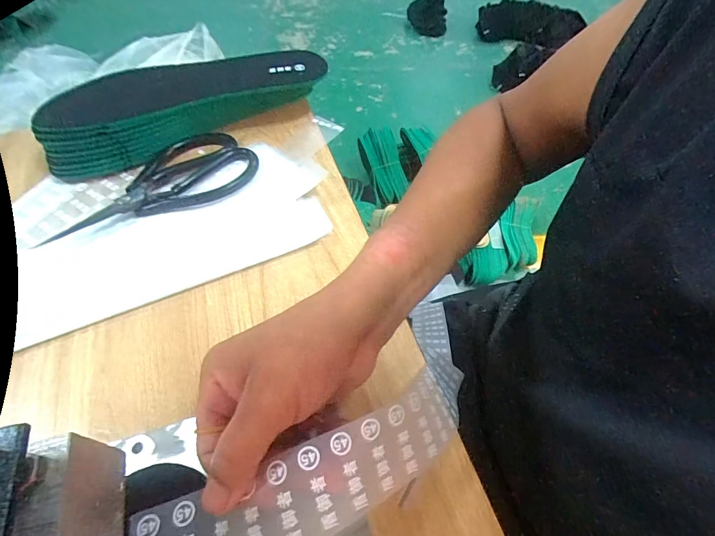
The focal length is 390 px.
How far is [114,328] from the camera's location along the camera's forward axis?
289 millimetres

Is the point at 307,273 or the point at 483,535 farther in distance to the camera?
the point at 307,273

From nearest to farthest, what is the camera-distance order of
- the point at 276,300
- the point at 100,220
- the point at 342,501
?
the point at 342,501 < the point at 276,300 < the point at 100,220

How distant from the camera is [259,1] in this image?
1.851 meters

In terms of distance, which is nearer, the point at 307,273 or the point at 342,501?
the point at 342,501

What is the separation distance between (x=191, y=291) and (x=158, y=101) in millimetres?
267

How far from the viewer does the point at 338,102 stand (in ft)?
4.986

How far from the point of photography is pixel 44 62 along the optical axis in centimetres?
145.4

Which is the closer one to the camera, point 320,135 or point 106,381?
point 106,381

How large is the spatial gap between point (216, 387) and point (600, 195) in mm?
251

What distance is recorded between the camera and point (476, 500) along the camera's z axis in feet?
0.724

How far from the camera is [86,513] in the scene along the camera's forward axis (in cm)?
14.5

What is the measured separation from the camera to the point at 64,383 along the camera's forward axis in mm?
264

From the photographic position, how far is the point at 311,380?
0.183 m

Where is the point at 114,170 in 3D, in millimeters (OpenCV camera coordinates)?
(-236, -95, 380)

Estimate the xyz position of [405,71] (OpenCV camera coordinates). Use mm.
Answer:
(205, -839, 1667)

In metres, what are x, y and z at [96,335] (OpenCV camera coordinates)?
(-0.191, 0.049, 0.286)

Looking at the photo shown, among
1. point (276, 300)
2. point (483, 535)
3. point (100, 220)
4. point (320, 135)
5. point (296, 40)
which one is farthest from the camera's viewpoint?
point (296, 40)

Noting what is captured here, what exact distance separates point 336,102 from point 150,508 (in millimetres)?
1531

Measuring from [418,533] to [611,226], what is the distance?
21.6cm

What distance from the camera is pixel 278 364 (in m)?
0.183

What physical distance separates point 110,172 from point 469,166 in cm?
33.6
